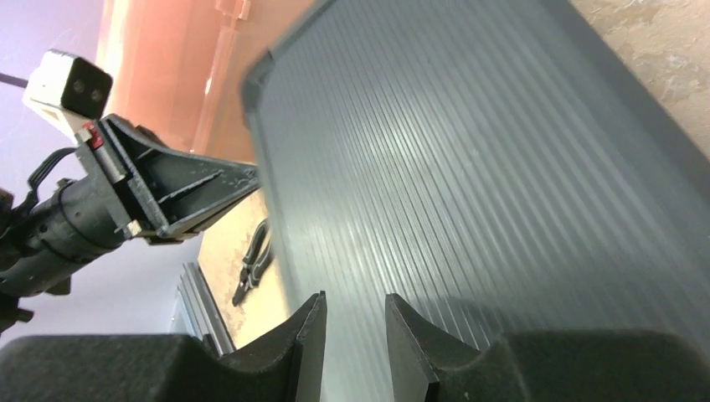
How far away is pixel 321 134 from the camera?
251 millimetres

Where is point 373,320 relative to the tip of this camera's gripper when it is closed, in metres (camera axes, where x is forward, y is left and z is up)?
(0.049, -0.009, -0.026)

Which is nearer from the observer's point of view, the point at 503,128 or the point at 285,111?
the point at 503,128

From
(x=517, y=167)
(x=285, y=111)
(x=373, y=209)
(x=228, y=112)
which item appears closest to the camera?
(x=517, y=167)

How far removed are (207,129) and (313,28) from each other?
0.224 metres

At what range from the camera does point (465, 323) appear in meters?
0.163

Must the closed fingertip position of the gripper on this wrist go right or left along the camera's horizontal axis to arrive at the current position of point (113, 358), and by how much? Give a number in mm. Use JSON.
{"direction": "left", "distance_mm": 20}

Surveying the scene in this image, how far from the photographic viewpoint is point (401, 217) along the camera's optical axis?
0.645ft

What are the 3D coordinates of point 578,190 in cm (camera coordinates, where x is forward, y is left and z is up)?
(14.0, -8.5, 0.6)

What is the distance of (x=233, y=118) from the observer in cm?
45.0

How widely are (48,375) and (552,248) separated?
15.3 cm

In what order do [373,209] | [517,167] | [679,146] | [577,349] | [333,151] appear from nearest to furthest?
[577,349]
[679,146]
[517,167]
[373,209]
[333,151]

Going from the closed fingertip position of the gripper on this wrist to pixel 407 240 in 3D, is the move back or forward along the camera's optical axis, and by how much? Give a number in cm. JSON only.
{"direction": "forward", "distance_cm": 4.5}

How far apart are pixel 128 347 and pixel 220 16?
447 mm

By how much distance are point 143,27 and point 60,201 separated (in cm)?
21.1

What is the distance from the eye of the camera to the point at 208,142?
44.1 cm

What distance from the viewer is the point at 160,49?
1.259ft

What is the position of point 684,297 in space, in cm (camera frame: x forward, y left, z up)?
(11.2, -10.1, -2.9)

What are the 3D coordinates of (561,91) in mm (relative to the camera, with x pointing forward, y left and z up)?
(150, -83, 48)

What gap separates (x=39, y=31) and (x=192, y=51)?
0.275m

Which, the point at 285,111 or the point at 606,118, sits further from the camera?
the point at 285,111

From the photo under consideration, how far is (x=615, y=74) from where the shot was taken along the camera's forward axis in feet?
0.461

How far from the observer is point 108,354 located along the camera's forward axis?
32 millimetres

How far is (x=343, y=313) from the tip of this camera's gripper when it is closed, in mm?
68

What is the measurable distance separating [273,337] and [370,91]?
0.175 m

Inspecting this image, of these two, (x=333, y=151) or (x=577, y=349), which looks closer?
(x=577, y=349)

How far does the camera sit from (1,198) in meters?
0.245
